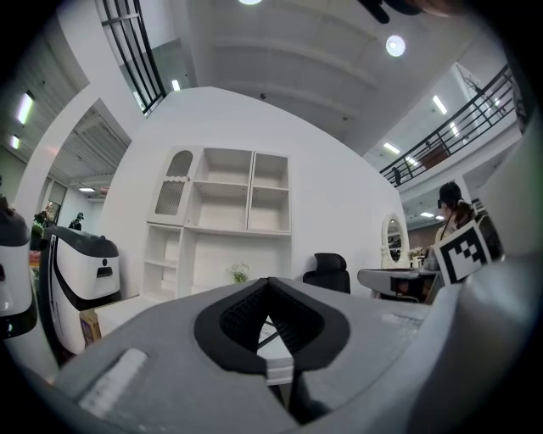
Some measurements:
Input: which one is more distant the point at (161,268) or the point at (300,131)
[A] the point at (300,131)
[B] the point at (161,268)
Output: [A] the point at (300,131)
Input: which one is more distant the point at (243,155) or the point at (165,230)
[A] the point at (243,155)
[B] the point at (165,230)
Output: [A] the point at (243,155)
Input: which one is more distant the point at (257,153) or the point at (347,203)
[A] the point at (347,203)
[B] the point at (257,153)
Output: [A] the point at (347,203)
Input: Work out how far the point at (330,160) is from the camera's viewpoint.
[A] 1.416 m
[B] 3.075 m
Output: [A] 1.416 m
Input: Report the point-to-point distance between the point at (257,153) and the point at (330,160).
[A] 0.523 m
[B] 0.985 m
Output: [B] 0.985 m
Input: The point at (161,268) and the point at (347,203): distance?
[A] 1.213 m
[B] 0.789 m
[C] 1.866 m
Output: [C] 1.866 m
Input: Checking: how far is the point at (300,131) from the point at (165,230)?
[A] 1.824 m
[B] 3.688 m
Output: [A] 1.824 m
